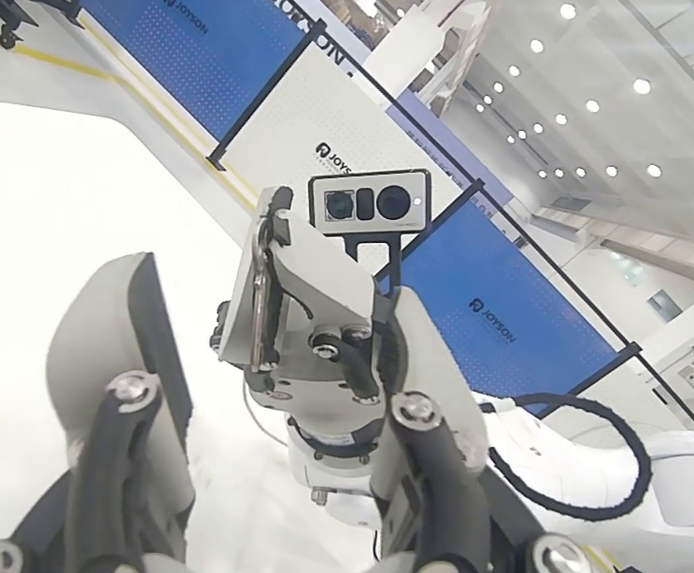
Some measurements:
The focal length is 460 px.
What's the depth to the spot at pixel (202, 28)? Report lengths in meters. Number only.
2.870
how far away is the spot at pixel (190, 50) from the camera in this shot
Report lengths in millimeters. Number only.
2910
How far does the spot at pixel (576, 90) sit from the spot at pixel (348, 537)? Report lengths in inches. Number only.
266.4
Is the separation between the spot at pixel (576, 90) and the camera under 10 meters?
yep
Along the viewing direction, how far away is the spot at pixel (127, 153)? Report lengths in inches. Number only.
23.2
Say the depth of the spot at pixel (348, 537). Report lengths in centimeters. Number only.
41.9
